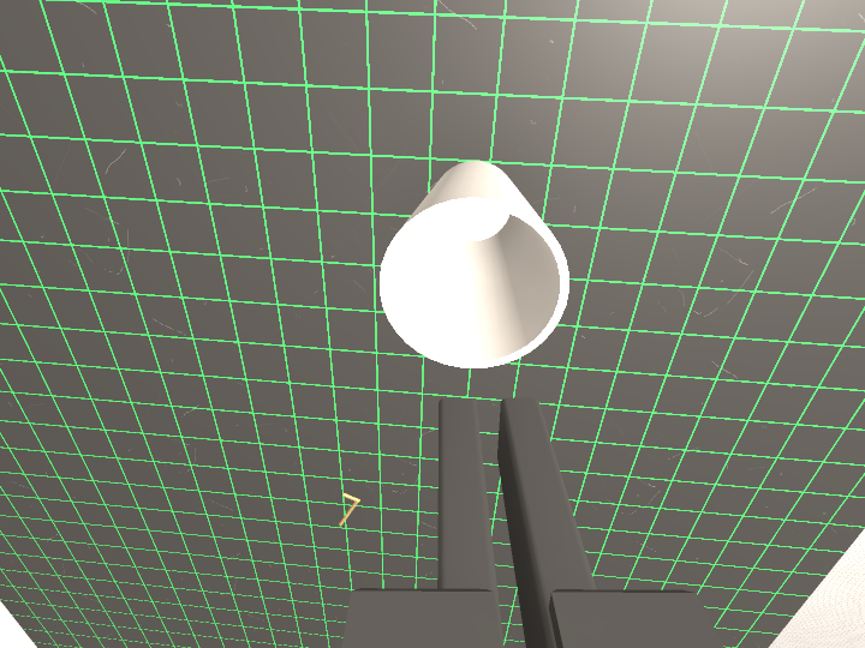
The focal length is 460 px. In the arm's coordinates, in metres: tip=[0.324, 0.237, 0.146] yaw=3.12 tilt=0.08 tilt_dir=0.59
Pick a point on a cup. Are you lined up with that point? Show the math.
Cup: at (473, 273)
Where the gripper would land: (480, 210)
Error right in the picture ≈ -0.003 m
Error up in the picture ≈ -0.021 m
Picture right, in the arm's axes = (cos(yaw), sin(yaw)) = (cos(3.12), sin(3.12)) = (-1.000, 0.022)
Picture up, in the arm's axes = (-sin(yaw), cos(yaw)) = (-0.022, -1.000)
Move = error right * picture right + error up * picture up = -0.003 * (-1.000, 0.022) + (-0.021) * (-0.022, -1.000) = (0.003, 0.021) m
New position = tip + move = (0.324, 0.237) + (0.003, 0.021) = (0.327, 0.258) m
Distance to move = sqrt(0.003^2 + 0.021^2) = 0.021 m
Lined up (within 0.02 m)? 0.021 >= 0.02, so no
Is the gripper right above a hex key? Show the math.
Hex key: at (351, 509)
Where the gripper would land: (480, 210)
Error right in the picture ≈ -0.099 m
Error up in the picture ≈ -0.257 m
Picture right, in the arm's axes = (cos(yaw), sin(yaw)) = (cos(3.12), sin(3.12)) = (-1.000, 0.022)
Picture up, in the arm's axes = (-sin(yaw), cos(yaw)) = (-0.022, -1.000)
Move = error right * picture right + error up * picture up = -0.099 * (-1.000, 0.022) + (-0.257) * (-0.022, -1.000) = (0.105, 0.255) m
New position = tip + move = (0.324, 0.237) + (0.105, 0.255) = (0.429, 0.492) m
Distance to move = sqrt(0.105^2 + 0.255^2) = 0.276 m
Lined up (within 0.02 m)? 0.276 >= 0.02, so no
